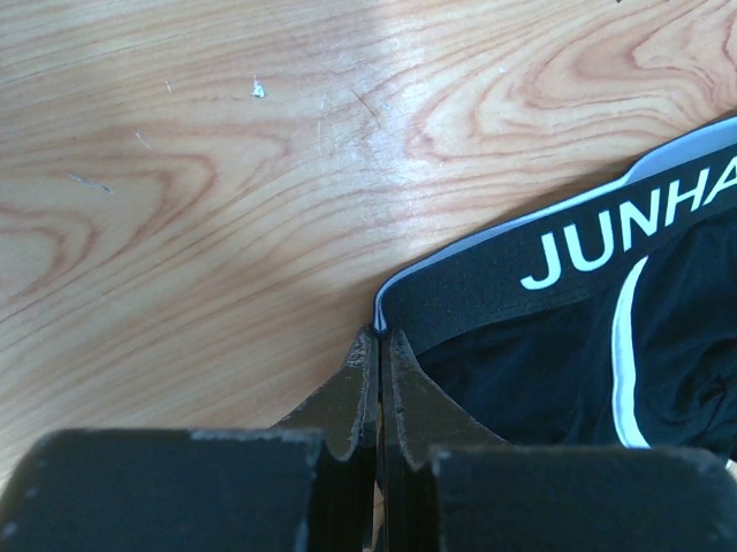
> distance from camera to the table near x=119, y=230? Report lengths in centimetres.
11.4 cm
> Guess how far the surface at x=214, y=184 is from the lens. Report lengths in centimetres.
11.8 cm
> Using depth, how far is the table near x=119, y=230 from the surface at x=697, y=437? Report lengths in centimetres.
26.9 cm
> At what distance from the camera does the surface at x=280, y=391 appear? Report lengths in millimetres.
149 mm
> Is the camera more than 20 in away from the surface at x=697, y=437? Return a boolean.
False
